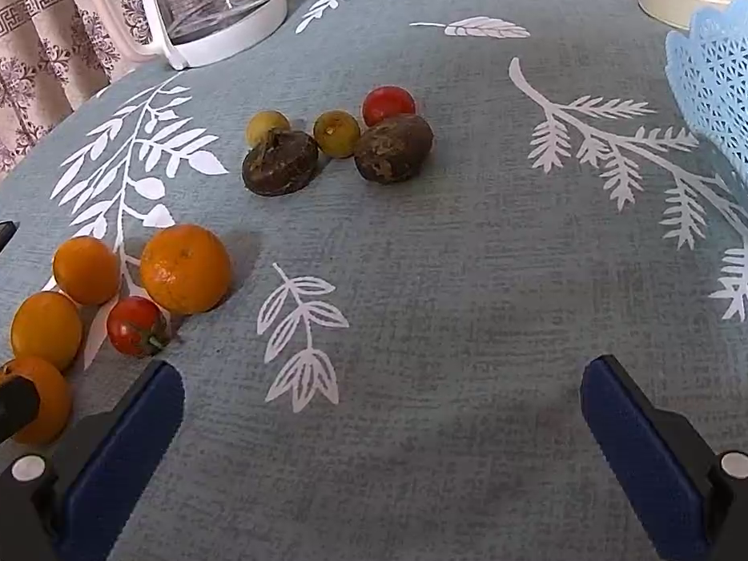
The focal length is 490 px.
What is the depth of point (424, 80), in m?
0.309
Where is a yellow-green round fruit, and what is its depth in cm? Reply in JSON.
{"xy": [334, 127], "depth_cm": 26.3}
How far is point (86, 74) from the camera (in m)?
0.749
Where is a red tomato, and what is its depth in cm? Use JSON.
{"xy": [387, 102], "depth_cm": 26.5}
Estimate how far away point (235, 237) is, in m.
0.242
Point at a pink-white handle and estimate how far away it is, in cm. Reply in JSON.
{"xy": [111, 15], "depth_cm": 41.4}
